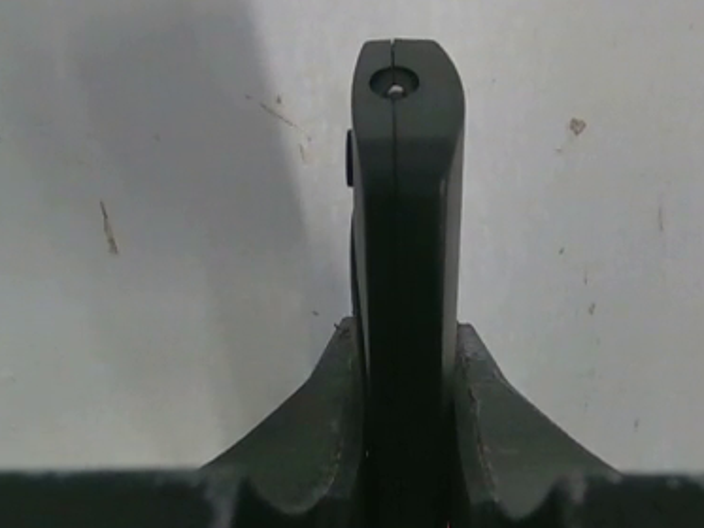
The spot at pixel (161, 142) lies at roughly 0.140 m from the camera.
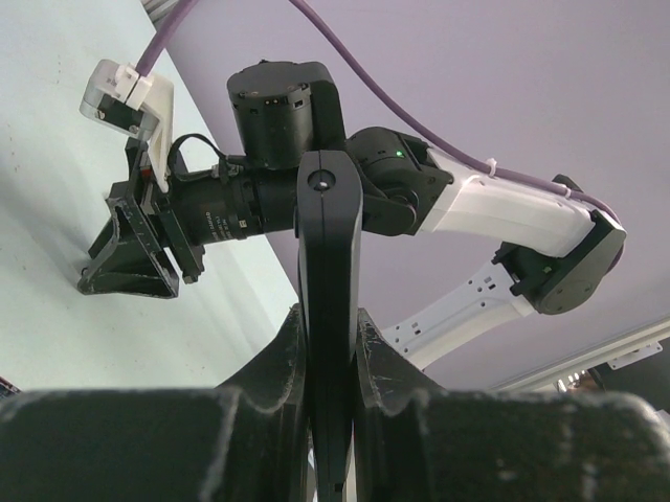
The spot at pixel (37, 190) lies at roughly 0.333 m from the camera.
